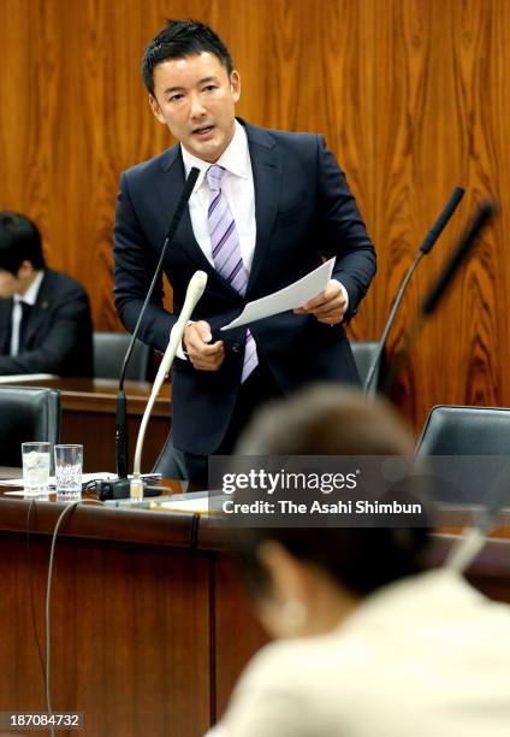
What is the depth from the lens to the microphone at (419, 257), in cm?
497.3
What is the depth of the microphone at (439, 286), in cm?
350.6
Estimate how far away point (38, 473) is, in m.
5.39
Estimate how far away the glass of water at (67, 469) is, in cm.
526.6
